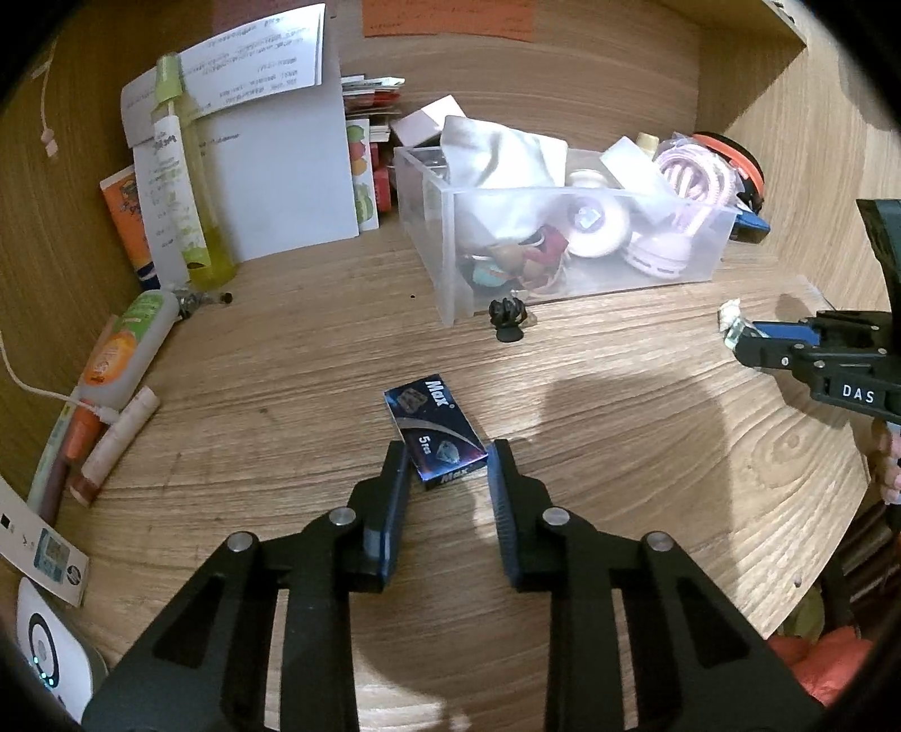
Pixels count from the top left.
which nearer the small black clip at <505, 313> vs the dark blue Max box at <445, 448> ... the dark blue Max box
